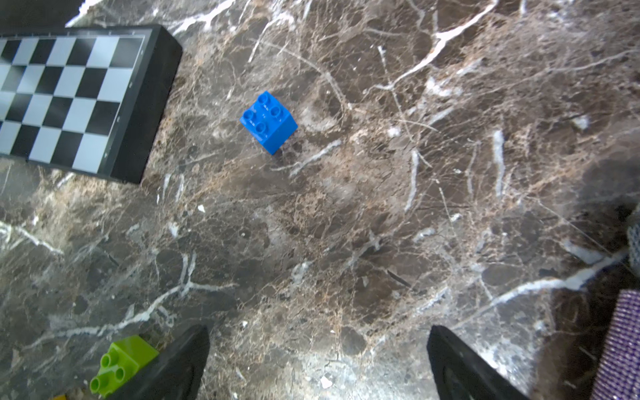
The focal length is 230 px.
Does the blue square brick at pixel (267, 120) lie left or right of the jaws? Left, judging by the image.
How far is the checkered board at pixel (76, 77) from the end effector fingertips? 12.7 in, roughly.
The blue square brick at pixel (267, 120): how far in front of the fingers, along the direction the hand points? 4.8 in.
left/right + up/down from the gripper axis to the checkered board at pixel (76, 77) In the gripper frame, pointing the fingers straight at the checkered board at pixel (76, 77) calls for a shift of 9.6 in to the left and 3.7 in up.
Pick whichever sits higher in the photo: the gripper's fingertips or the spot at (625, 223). The spot at (625, 223) is higher in the photo.
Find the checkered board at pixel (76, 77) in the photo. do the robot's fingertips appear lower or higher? The robot's fingertips are lower in the photo.
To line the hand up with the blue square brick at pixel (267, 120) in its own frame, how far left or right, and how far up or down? It's 1.6 in to the left and 2.5 in up in the gripper's frame.
